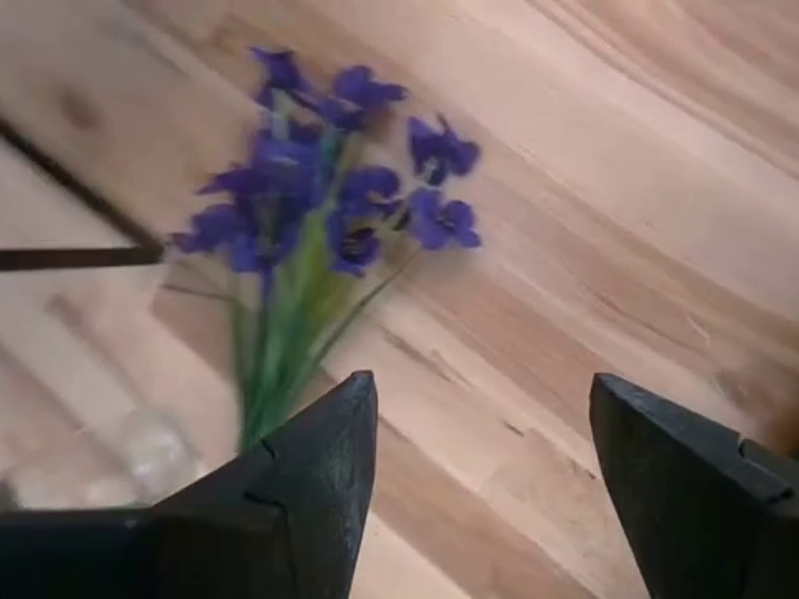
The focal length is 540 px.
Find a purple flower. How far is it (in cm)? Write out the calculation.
Position in the image: (443, 155)
Edges: (410, 152), (476, 147)
Size in pixels = sqrt((476 - 410)^2 + (152 - 147)^2) = 66 px
Actual size: about 3.1 cm
Distance = focal length * actual size / size in pixels = 540 * 3.1 / 66 = 25.4 cm
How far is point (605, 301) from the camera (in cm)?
23.0
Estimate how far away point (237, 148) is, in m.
0.275
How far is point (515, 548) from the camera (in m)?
0.254
